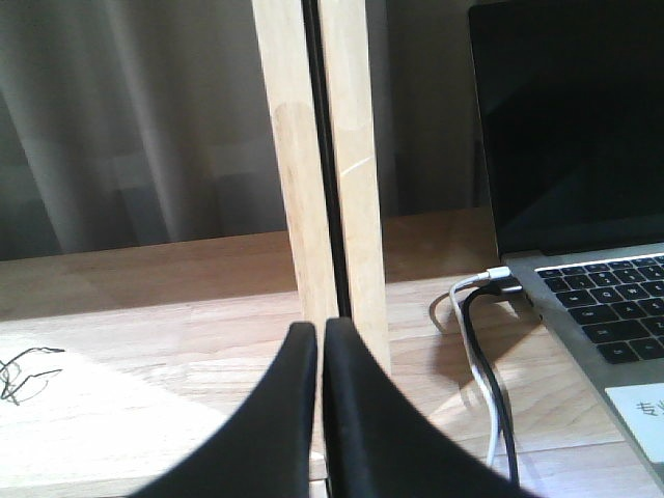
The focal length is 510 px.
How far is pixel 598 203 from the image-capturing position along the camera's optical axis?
43.7cm

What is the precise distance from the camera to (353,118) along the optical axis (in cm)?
21.1

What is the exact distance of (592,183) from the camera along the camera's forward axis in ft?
1.43

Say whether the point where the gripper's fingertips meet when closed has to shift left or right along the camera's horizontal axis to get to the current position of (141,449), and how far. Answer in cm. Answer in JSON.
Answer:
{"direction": "left", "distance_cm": 10.9}

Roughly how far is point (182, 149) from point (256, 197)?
0.11 m

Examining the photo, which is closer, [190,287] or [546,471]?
[546,471]

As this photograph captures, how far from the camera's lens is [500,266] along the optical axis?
17.72 inches

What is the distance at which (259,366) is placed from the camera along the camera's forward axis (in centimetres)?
37.0

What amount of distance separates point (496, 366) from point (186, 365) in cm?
21.9

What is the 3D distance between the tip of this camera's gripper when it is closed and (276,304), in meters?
0.33

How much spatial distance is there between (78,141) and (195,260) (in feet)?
0.71

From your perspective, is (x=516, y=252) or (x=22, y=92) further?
(x=22, y=92)

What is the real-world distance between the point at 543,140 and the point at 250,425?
42.3 cm

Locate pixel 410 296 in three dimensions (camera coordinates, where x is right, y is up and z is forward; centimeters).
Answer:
(7.4, -5.7, 42.5)

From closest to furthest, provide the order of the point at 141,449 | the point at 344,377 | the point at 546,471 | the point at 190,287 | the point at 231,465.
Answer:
1. the point at 231,465
2. the point at 344,377
3. the point at 546,471
4. the point at 141,449
5. the point at 190,287

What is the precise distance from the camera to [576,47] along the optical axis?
431 millimetres

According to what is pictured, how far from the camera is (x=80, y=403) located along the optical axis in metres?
0.36

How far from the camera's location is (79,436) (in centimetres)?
33.1

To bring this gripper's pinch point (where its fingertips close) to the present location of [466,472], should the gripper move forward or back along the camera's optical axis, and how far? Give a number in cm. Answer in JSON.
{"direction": "back", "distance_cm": 5.8}

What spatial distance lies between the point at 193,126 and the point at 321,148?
16.52 inches

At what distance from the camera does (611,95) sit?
1.418 feet

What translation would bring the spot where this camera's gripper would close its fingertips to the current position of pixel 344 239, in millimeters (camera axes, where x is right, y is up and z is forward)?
(11, 25, 117)

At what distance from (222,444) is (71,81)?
603 mm

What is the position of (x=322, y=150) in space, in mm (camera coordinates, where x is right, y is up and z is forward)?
(1, 33, 221)

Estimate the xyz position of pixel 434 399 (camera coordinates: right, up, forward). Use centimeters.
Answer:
(7.1, -10.8, 32.3)

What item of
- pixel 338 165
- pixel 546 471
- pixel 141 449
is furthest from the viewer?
pixel 141 449
